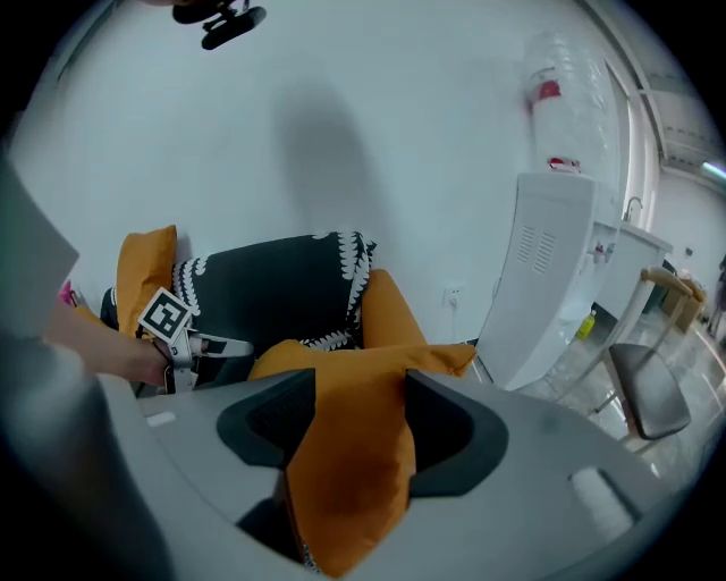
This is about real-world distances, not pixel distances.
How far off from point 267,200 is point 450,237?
21.16 inches

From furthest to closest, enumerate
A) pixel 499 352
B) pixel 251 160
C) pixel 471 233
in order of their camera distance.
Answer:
1. pixel 499 352
2. pixel 471 233
3. pixel 251 160

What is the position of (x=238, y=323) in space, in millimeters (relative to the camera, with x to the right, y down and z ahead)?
(-363, 106, 434)

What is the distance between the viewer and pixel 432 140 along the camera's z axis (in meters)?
0.34

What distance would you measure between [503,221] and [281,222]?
2.277ft

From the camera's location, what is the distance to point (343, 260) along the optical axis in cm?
41.7

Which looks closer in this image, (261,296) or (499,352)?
(261,296)

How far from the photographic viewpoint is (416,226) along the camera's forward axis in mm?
461

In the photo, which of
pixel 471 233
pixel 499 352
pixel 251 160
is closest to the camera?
pixel 251 160

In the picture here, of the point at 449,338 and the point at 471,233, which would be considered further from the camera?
the point at 449,338

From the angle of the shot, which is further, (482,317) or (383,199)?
(482,317)

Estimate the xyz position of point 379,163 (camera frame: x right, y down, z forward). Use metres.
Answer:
(0.042, -0.310, 0.373)

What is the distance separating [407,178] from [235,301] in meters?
0.58

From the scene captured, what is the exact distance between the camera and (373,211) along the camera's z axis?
1.420 feet

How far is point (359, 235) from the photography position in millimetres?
433

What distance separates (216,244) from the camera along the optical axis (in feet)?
1.39

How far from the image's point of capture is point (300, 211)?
1.360ft

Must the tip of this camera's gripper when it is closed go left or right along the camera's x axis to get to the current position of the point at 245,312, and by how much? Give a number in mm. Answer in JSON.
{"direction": "left", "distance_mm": 324}

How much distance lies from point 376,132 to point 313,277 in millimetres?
396

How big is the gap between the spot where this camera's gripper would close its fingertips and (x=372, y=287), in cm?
31.5

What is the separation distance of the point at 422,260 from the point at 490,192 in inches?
12.22

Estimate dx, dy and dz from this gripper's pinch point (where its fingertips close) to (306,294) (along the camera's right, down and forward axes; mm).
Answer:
(-136, -36, 319)

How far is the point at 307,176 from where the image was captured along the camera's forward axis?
375 mm

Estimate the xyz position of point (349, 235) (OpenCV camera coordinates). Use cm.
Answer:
(-3.2, -13.2, 42.2)

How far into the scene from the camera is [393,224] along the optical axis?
454mm

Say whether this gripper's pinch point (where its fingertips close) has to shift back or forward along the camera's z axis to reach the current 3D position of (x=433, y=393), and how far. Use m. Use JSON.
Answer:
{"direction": "back", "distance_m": 0.041}

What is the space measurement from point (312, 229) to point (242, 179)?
240 millimetres
